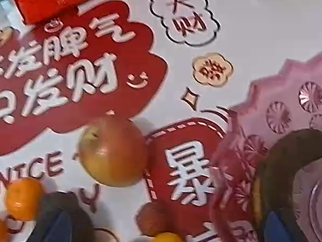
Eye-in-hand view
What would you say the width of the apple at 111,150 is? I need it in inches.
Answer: approximately 2.7in
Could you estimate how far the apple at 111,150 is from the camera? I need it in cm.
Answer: approximately 29.1cm
